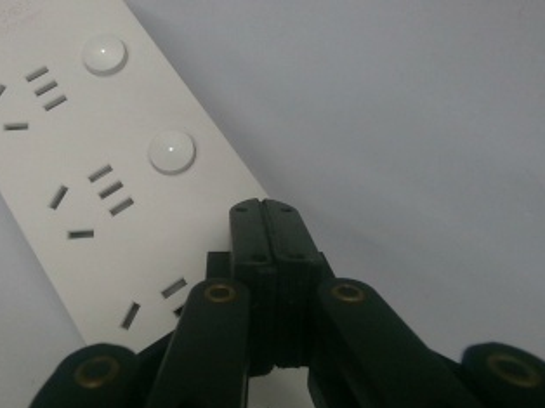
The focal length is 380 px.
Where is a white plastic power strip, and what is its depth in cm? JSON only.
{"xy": [122, 177], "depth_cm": 11.6}
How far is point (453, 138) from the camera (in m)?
0.157
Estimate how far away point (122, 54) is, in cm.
12.5
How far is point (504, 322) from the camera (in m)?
0.137
